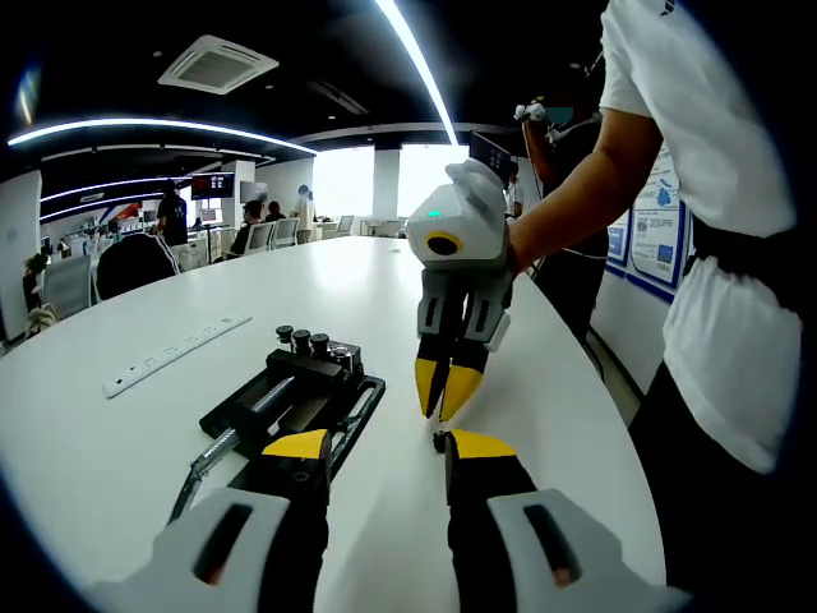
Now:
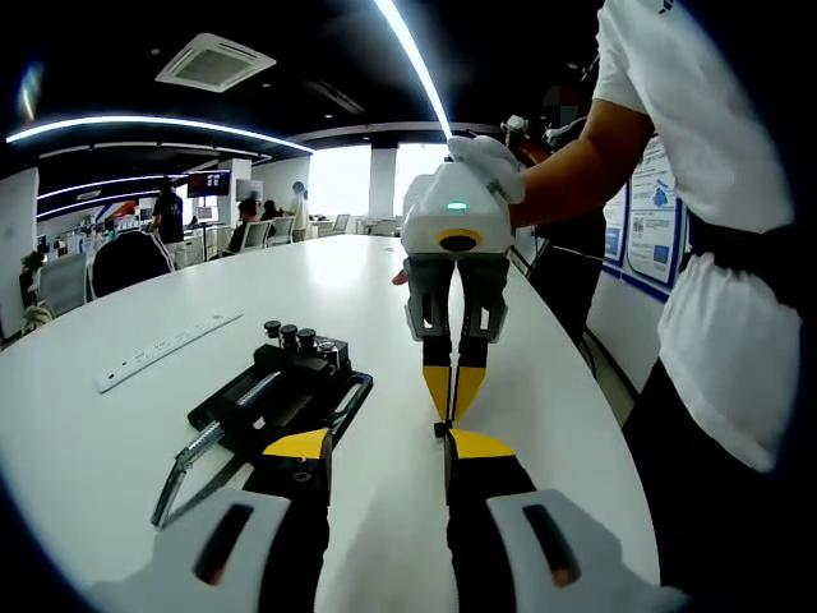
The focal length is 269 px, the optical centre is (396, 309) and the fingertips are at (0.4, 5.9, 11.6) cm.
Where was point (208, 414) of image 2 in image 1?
[223, 421]
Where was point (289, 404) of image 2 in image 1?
[303, 409]
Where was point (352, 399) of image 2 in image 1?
[366, 403]
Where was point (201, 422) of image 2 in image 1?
[215, 429]
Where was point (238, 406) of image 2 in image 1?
[252, 413]
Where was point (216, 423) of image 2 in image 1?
[231, 430]
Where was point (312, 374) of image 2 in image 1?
[326, 380]
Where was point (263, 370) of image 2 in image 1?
[277, 376]
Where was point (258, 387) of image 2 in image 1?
[272, 393]
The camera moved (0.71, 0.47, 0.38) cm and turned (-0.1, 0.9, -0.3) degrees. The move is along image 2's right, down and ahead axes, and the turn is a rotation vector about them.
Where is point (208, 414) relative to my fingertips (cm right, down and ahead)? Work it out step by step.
Match in image 1: (223, 421)
Lens distortion: too large to triangulate
Estimated depth ~ 15.1 cm
Right of the camera ~ -13.8 cm
Down from the camera ~ 7.7 cm
From the fingertips = (right, down, depth) - fingertips = (-13.8, 7.7, 15.1) - (0.4, 5.9, 11.6) = (-14.2, 1.8, 3.5) cm
Between the fingers? no
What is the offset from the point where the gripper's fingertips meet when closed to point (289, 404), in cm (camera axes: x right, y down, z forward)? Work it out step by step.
Match in image 1: (303, 409)
Lens distortion: small
With the camera's turn undone = (303, 409) rotated by (0.1, -0.9, 0.3) degrees = (298, 409)
Disparity in x = 298 - 289 = 9 px, too small to triangulate
Estimated depth ~ 20.1 cm
Right of the camera ~ -8.9 cm
Down from the camera ~ 7.9 cm
From the fingertips = (right, down, depth) - fingertips = (-8.9, 7.9, 20.1) - (0.4, 5.9, 11.6) = (-9.3, 2.0, 8.5) cm
Between the fingers? no
